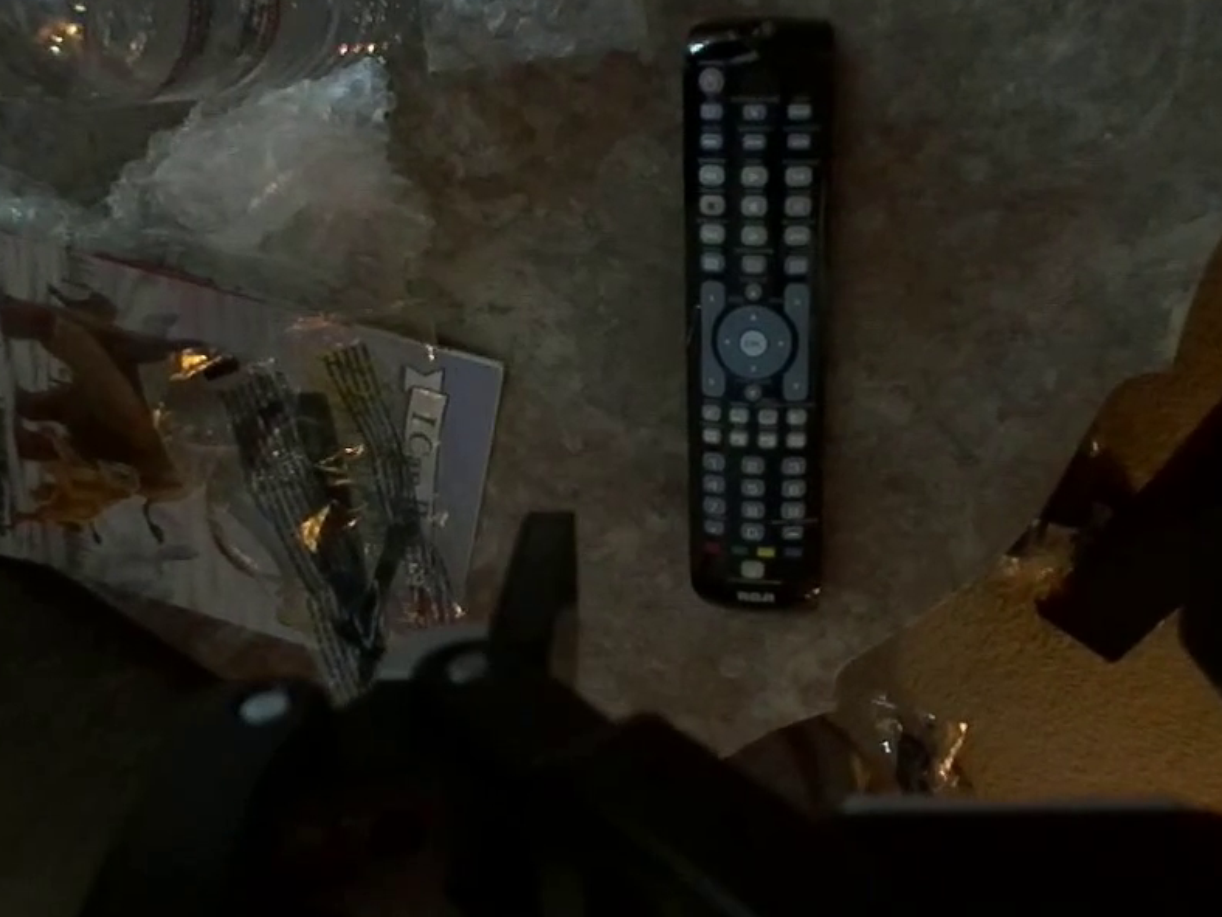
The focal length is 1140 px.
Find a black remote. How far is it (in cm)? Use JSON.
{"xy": [762, 61], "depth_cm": 35.5}
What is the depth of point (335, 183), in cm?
38.9
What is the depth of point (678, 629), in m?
0.45
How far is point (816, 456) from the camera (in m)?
0.39
